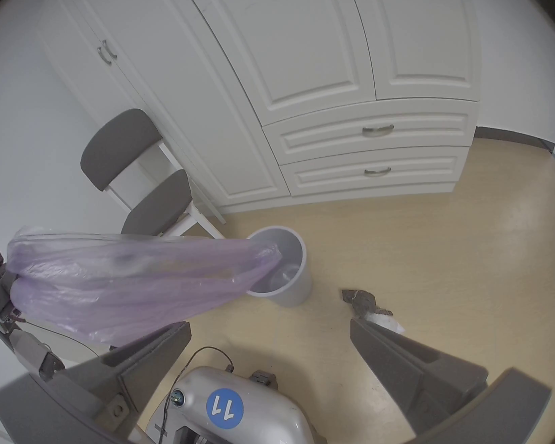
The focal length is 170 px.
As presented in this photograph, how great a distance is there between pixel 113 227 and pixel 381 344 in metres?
1.335

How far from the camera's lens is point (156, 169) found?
829mm

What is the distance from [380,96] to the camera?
440mm

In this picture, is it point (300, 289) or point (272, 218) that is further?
point (272, 218)

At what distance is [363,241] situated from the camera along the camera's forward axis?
0.670m

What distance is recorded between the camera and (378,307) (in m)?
0.499

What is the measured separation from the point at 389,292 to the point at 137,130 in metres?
1.141

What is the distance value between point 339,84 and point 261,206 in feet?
2.266

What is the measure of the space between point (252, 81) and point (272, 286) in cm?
74.2

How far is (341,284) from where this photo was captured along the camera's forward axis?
0.596 m

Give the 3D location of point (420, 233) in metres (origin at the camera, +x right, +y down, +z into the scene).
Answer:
(0.577, 0.034, 0.596)

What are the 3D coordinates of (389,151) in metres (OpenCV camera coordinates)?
(0.422, -0.269, 0.580)

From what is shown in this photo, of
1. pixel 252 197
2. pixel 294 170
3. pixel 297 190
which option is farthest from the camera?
pixel 252 197

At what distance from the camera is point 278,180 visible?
2.634 ft

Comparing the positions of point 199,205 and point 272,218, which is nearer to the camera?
point 272,218

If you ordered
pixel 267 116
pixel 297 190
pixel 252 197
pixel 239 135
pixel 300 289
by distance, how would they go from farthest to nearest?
pixel 252 197 > pixel 297 190 > pixel 239 135 > pixel 267 116 > pixel 300 289

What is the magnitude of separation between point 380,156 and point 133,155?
1.011 m

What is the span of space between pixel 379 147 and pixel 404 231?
13.48 inches

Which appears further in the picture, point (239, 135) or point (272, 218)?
point (272, 218)

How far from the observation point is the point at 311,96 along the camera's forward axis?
19.36 inches

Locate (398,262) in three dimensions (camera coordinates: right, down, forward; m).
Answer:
(0.449, 0.140, 0.566)

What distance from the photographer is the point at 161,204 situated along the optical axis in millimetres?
550

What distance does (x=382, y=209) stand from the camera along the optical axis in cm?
72.9
